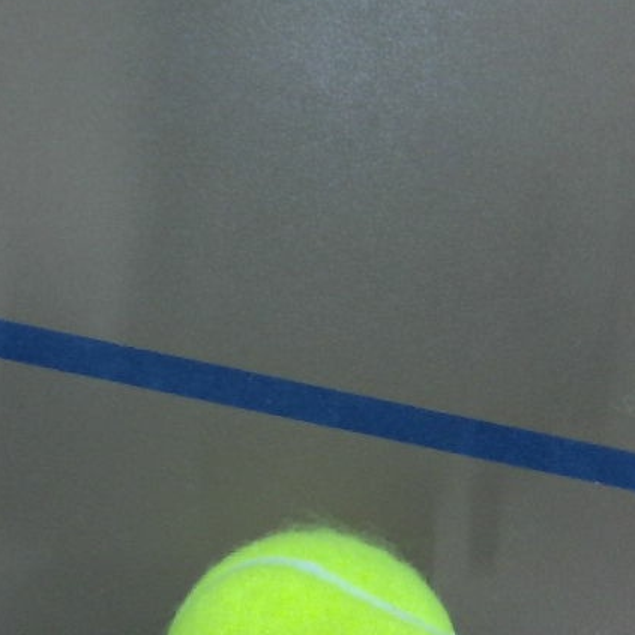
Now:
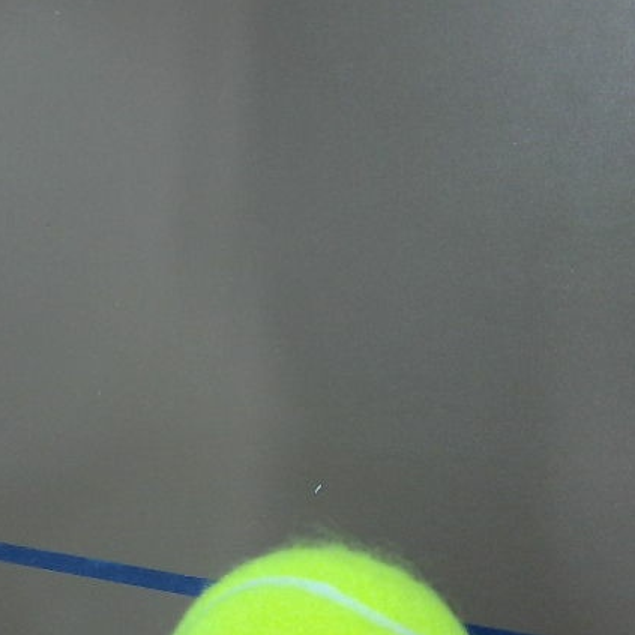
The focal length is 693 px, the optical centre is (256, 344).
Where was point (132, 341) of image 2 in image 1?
out of view
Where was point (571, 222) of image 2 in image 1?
out of view
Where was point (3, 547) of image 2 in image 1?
out of view
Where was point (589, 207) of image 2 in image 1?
out of view
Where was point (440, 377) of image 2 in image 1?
out of view
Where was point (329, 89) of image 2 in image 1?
out of view
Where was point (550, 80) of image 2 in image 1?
out of view
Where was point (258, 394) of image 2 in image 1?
out of view
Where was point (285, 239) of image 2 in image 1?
out of view
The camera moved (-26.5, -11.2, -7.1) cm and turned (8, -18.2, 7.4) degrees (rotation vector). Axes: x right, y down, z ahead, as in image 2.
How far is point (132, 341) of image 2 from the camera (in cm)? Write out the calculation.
Same point in image 1: out of view, so can't triangulate
Depth ≈ 37.6 cm
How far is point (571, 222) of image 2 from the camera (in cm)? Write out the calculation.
Same point in image 1: out of view, so can't triangulate
Depth ≈ 31.6 cm
